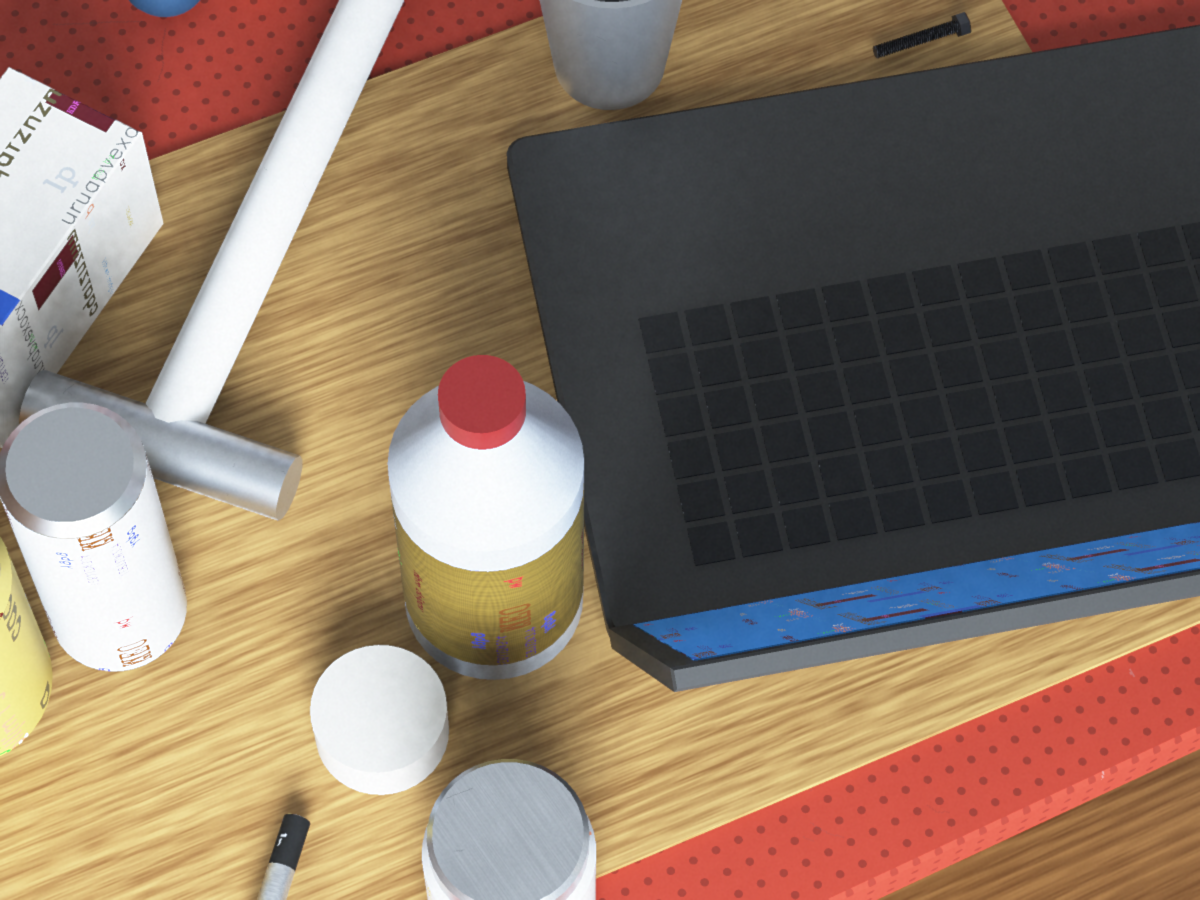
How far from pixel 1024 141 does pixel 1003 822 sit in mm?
294

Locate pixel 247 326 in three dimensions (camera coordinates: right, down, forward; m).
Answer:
(-0.142, -0.050, 1.250)

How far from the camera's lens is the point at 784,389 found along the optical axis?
1242 millimetres

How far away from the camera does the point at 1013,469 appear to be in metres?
1.228

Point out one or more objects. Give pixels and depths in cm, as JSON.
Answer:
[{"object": "cap", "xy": [380, 719], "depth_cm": 116.7}, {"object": "laptop", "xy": [880, 355], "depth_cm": 125.0}]

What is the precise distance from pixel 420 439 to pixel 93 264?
218 mm

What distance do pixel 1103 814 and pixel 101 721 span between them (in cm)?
94.5

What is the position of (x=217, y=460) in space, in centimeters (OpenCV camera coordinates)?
(-14.9, 0.4, 121.2)

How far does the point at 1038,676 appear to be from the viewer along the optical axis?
120.3 centimetres

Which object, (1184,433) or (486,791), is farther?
(1184,433)

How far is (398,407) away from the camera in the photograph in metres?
1.252

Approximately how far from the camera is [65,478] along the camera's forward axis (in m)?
1.089

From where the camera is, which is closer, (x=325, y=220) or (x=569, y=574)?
(x=569, y=574)

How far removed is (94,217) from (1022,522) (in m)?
0.384

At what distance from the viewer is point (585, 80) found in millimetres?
1292

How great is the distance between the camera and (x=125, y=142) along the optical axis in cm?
122.0

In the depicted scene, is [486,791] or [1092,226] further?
[1092,226]

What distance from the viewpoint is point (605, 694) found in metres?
1.199
